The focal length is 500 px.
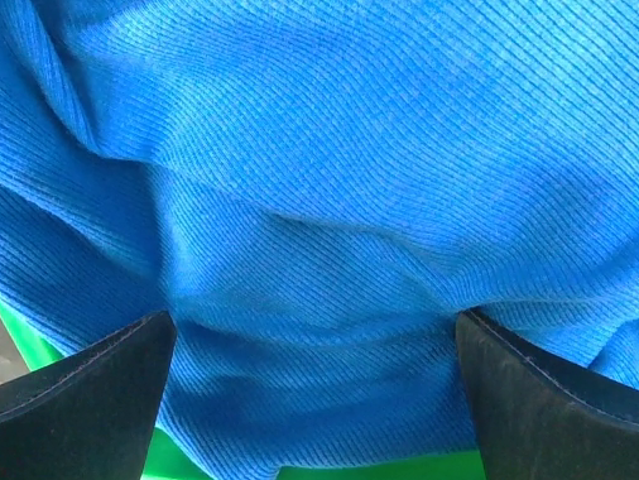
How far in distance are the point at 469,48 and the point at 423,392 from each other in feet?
0.299

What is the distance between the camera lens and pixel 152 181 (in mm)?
129

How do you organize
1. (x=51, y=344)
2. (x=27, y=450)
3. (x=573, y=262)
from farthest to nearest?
(x=51, y=344) > (x=573, y=262) > (x=27, y=450)

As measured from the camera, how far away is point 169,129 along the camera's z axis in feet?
0.370

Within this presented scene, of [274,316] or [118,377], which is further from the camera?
[274,316]

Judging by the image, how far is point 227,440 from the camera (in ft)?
0.452

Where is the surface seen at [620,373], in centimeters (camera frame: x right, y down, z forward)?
(8.3, 3.7, 13.2)

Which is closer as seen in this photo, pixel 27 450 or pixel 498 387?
pixel 27 450

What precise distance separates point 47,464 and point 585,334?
4.74 inches

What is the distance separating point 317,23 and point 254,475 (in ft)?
0.375

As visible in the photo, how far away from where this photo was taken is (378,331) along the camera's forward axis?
135 millimetres

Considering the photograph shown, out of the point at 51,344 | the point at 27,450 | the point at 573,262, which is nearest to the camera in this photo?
the point at 27,450

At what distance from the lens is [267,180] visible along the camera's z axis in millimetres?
107

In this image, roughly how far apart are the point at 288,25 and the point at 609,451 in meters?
0.086

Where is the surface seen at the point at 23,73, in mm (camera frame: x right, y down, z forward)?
(-60, -34, 103)

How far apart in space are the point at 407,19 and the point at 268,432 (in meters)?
0.110

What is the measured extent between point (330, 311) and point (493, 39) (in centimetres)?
7.5

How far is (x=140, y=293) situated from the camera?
14.0 centimetres

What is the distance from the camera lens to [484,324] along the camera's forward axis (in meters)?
0.124

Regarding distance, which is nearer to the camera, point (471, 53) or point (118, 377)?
point (471, 53)

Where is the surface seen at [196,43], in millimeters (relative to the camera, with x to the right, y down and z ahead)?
(-24, -39, 99)

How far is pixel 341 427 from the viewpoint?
136mm

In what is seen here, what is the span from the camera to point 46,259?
0.401 feet
